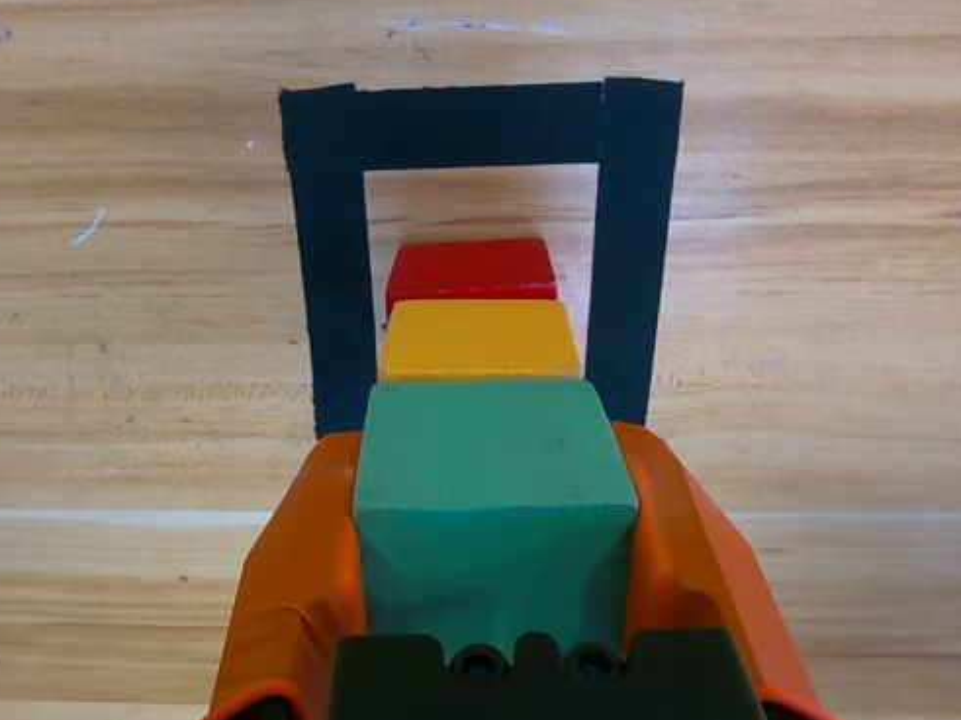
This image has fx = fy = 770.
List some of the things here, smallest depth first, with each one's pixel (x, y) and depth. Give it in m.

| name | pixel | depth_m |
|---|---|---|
| yellow block | [427, 339] | 0.155 |
| red block | [513, 269] | 0.189 |

